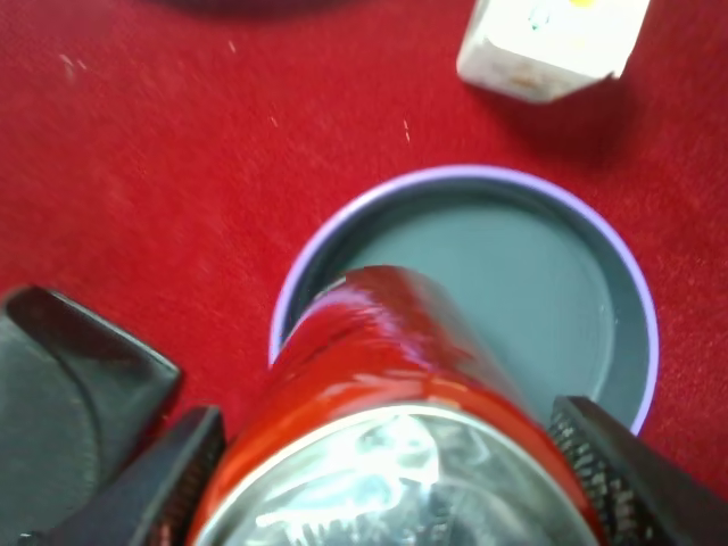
1. What depth would a depth sensor at the camera report for point (82, 57)?
28.4 centimeters.
2. So how far away from us is point (232, 421) in this picture?
30.1 centimeters.
3. how far is it point (479, 226) to point (232, 421)
13.5 centimeters.
4. Less than 20 centimeters between the lens and point (661, 166)? (yes/no)
No.
5. depth from camera for point (63, 81)
28.5 centimeters.
6. Check: point (695, 414) nearer than 20 centimeters to camera? (yes/no)
No.
7. how far away is point (479, 226) from the camera in this shot
29.1 centimeters.
8. So how far away from us is point (85, 264) in this picture?
29.3 centimeters.
